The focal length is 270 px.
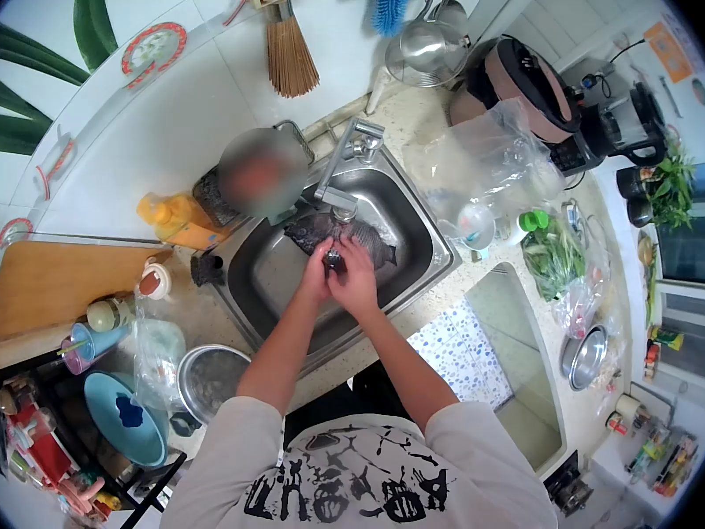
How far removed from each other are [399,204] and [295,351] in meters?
0.55

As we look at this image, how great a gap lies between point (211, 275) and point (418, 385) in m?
0.49

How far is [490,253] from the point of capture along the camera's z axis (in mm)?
679

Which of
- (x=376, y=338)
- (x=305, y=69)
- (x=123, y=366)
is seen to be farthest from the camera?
(x=123, y=366)

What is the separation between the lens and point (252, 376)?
1.281 feet

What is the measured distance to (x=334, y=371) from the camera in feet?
2.08

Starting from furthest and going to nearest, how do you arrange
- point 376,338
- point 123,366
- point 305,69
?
point 123,366 > point 376,338 > point 305,69

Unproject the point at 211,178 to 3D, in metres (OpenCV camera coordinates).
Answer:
(-0.266, -0.163, 0.450)

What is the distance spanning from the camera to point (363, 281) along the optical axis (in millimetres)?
502

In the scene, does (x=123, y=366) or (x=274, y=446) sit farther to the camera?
(x=123, y=366)

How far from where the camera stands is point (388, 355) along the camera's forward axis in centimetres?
46.3

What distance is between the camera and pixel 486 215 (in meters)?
0.60

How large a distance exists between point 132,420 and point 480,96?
1.28 meters

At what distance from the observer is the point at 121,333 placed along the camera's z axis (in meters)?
0.55

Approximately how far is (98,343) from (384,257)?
770 mm

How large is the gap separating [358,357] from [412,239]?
420 mm

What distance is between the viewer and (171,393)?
1.810ft

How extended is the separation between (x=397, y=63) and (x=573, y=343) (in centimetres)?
98.1

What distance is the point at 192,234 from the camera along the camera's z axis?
1.513 feet

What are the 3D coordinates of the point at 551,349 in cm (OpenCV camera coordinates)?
(68.4, 29.0, 71.4)

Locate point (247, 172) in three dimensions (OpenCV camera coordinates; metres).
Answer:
(-0.214, -0.189, 0.506)

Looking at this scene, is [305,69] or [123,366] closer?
[305,69]
